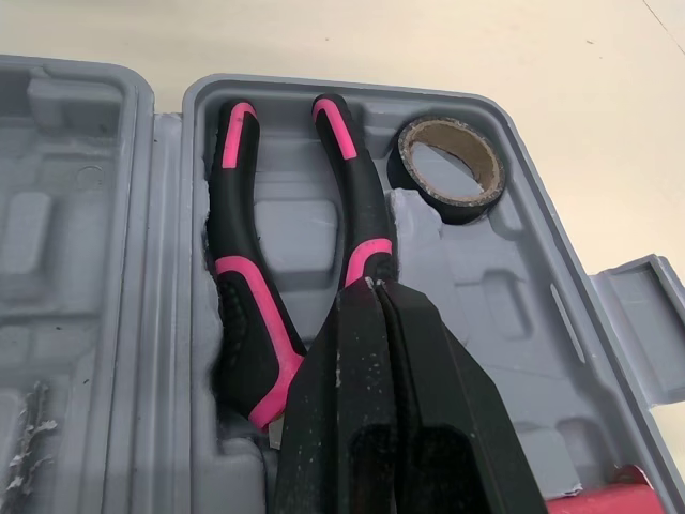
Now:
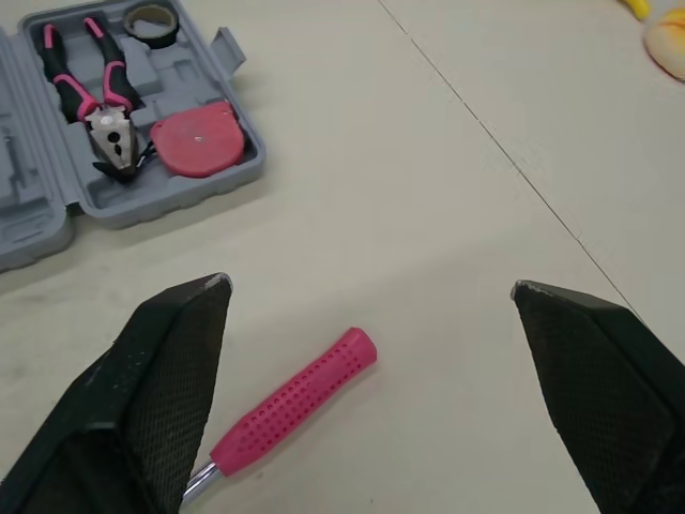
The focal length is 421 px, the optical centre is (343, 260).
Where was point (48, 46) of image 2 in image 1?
[229, 162]
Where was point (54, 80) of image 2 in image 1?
[217, 268]
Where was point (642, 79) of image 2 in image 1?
out of view
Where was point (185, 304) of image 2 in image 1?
on the gripper
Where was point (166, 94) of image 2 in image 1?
hidden
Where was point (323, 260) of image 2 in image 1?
out of view
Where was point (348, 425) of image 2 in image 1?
out of view
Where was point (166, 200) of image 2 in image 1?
out of view
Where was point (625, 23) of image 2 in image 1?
out of view
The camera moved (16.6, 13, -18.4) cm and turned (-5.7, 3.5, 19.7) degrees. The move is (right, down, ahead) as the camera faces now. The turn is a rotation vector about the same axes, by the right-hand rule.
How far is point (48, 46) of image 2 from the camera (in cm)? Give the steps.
Same point in image 1: (229, 162)
Lens distortion: small
With the camera's turn undone = (229, 162) rotated by (5.7, -3.5, -19.7) degrees = (163, 166)
Disparity in y = 166 − 46 = 120 px
Pixels from centre = 166 − 260 = -94 px
Depth = (focal length × move down − pixels from centre × move ahead) / disparity = (421 × 13 − (-94) × (-18.4)) / 120 = (5473 − 1729.6) / 120 = 3743.4 / 120 = 31.2 cm
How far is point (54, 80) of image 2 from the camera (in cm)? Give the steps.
Same point in image 1: (217, 268)
Lens distortion: small
With the camera's turn undone = (217, 268) rotated by (5.7, -3.5, -19.7) degrees = (192, 274)
Disparity in y = 274 − 80 = 194 px
Pixels from centre = 274 − 260 = 14 px
Depth = (focal length × move down − pixels from centre × move ahead) / disparity = (421 × 13 − 14 × (-18.4)) / 194 = (5473 − (-257.6)) / 194 = 5730.6 / 194 = 29.5 cm
